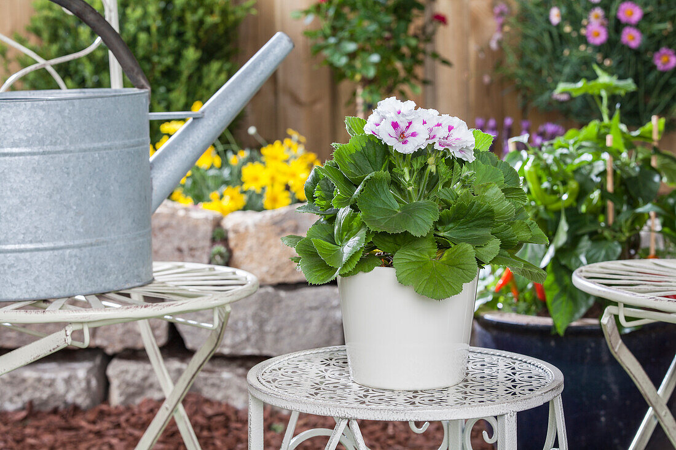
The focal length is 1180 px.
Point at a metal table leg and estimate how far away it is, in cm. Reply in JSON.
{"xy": [184, 381], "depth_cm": 135.7}
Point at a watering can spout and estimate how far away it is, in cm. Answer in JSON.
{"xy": [214, 118], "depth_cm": 139.2}
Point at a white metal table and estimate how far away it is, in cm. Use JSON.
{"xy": [445, 405], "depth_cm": 109.5}
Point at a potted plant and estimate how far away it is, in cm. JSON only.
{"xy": [412, 239], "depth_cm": 114.1}
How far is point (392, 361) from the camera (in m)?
1.157
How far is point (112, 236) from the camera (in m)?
1.232
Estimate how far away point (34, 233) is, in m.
1.200
